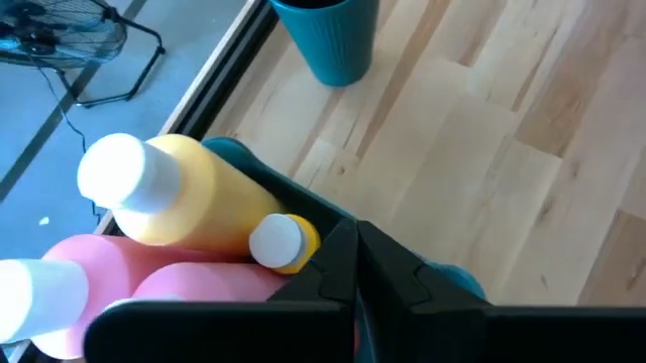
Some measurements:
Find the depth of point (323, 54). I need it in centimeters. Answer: About 23.8 cm.
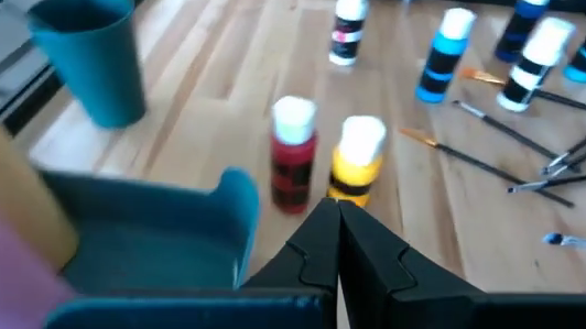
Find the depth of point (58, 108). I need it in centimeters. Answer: About 37.4 cm.
